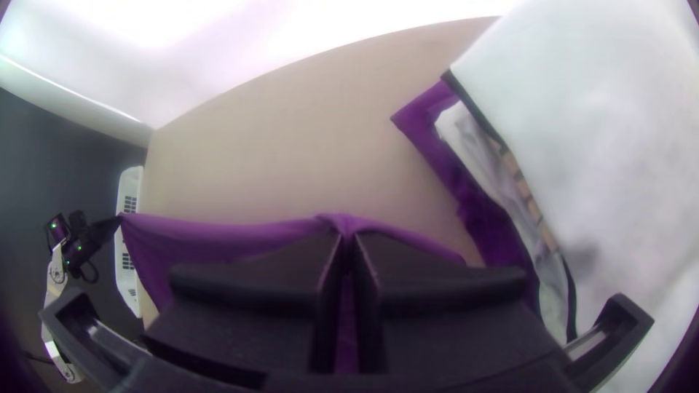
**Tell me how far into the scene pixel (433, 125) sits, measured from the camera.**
approximately 22.2 cm

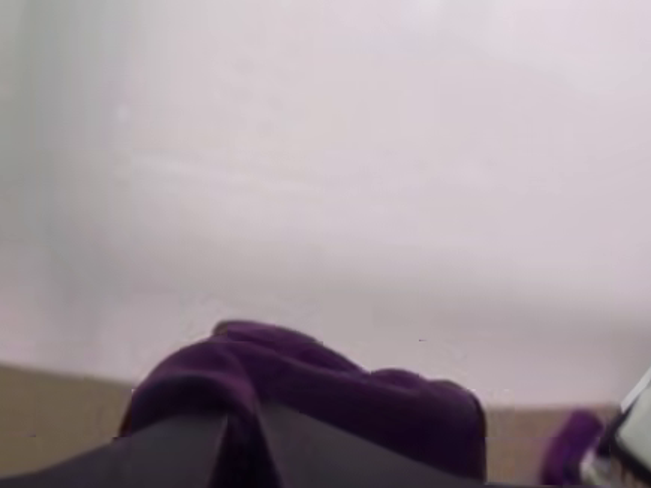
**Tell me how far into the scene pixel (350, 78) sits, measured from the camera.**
approximately 59.8 cm

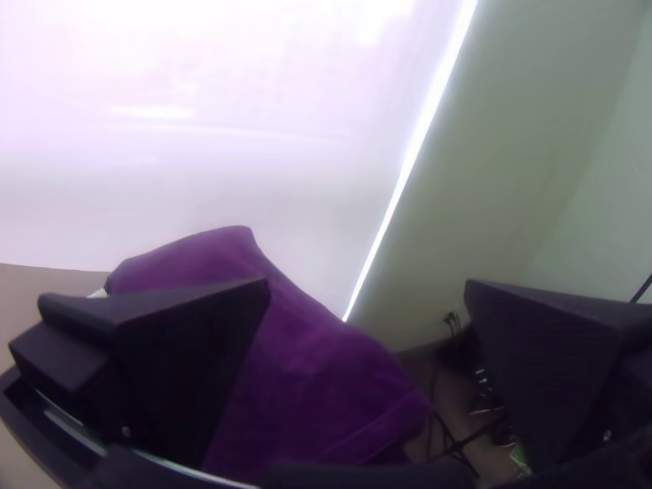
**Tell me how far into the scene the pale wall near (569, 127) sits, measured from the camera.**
approximately 78.6 cm

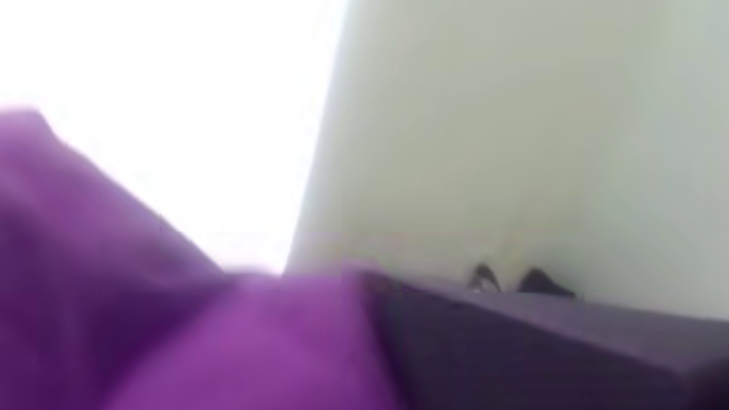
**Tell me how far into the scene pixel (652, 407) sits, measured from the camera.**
approximately 5.6 cm

